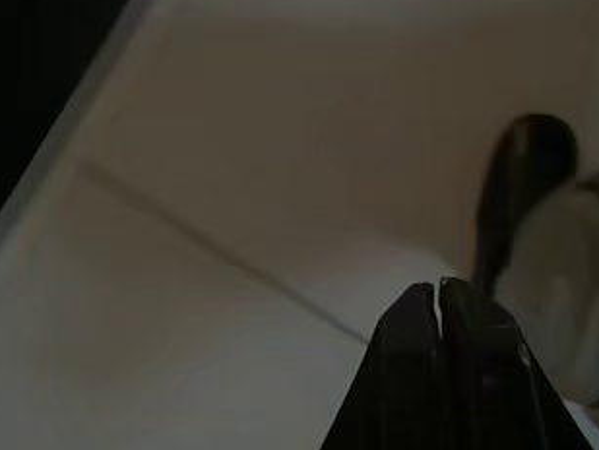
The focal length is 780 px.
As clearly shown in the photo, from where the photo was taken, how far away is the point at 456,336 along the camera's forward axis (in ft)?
0.283

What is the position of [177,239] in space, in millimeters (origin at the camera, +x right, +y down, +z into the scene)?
(-93, 11, 619)

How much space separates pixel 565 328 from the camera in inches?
9.73

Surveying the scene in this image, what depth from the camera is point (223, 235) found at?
2.024 ft

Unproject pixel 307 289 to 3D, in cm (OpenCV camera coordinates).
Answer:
(0.7, 5.2, 62.4)

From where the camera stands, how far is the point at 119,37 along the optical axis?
578mm

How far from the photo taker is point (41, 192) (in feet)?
1.999

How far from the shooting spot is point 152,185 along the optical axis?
1.997ft

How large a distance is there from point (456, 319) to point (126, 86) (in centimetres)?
53.2

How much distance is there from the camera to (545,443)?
7.2 centimetres

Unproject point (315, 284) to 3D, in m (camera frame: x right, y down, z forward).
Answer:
(0.013, 0.047, 0.622)

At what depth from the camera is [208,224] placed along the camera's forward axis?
615 mm

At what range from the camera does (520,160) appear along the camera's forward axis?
0.566 metres
